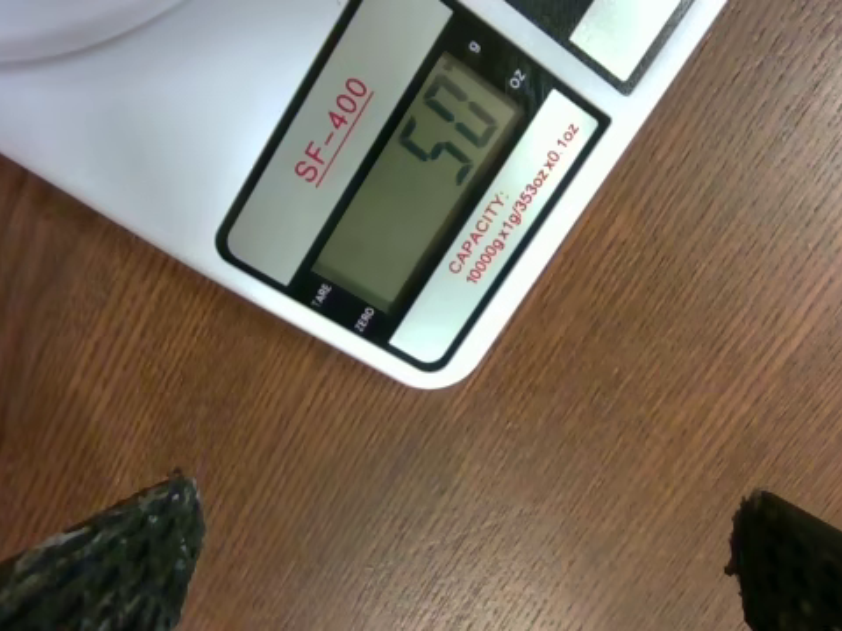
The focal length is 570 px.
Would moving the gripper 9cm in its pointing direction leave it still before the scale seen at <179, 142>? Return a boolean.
False
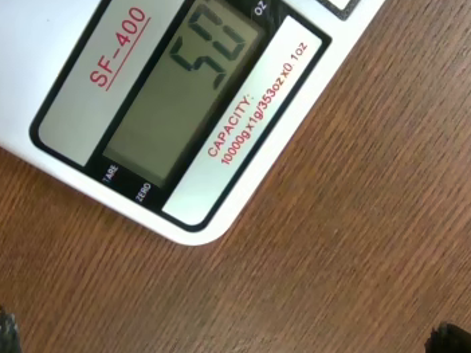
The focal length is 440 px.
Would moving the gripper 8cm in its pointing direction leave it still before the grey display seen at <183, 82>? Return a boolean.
False
